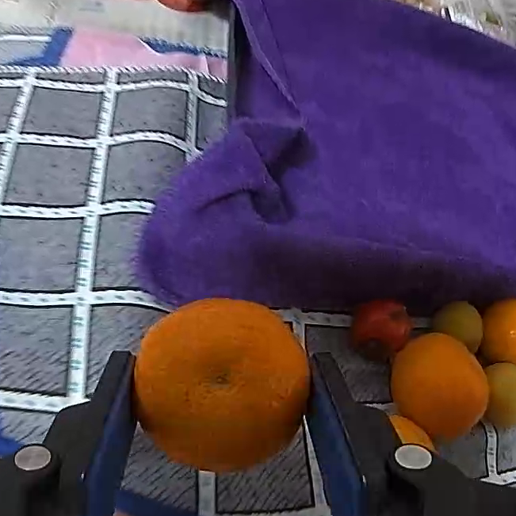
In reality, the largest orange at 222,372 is four centimetres wide.
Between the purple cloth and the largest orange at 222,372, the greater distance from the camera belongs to the purple cloth.
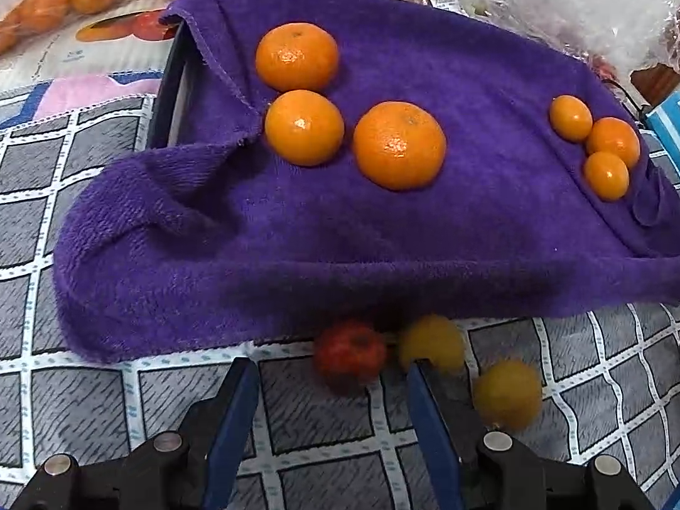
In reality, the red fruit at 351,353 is two centimetres wide.
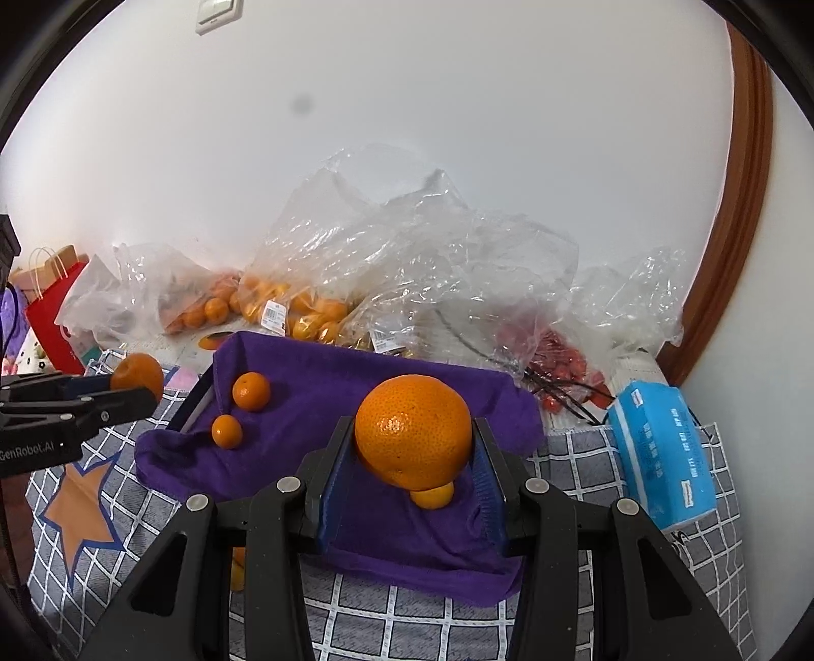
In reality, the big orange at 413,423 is four centimetres wide.
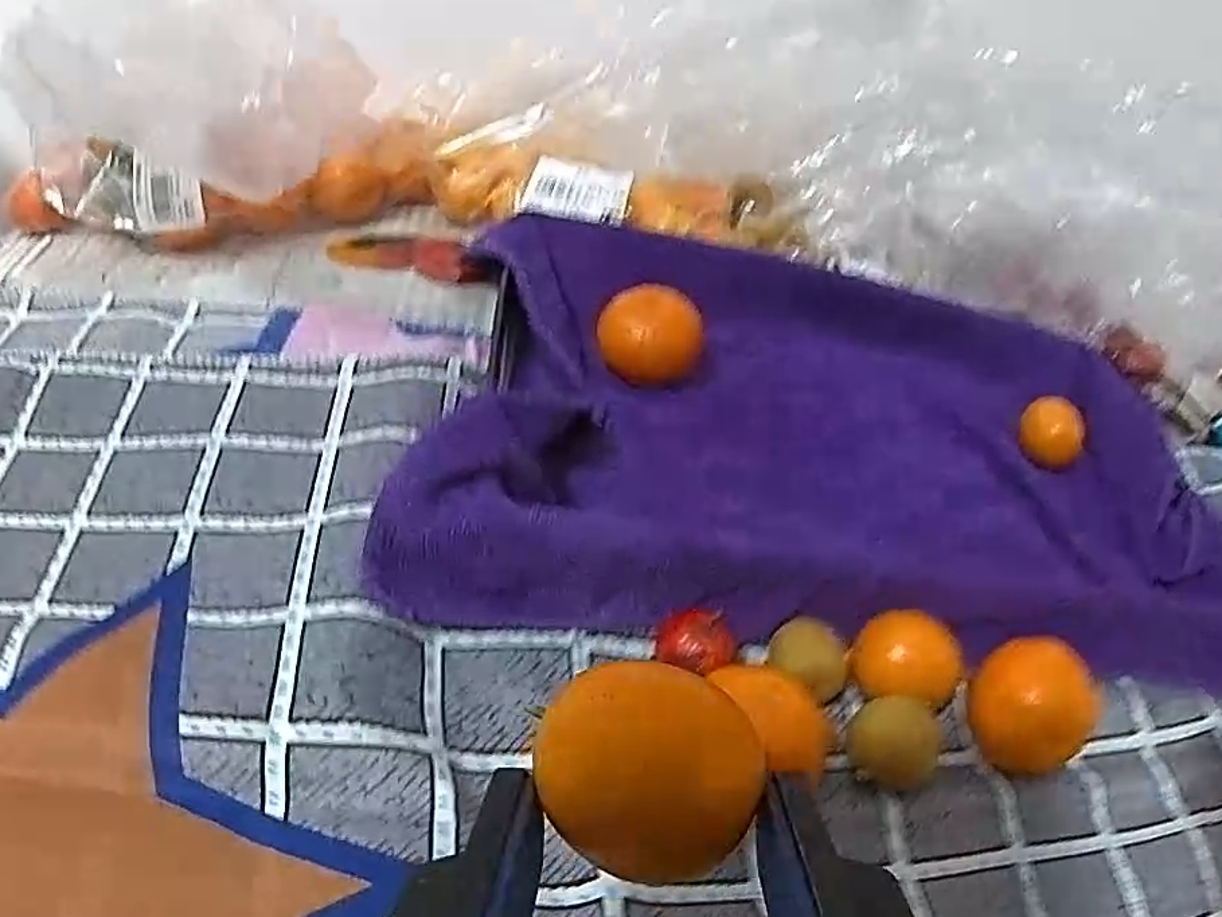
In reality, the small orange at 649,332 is four centimetres wide.
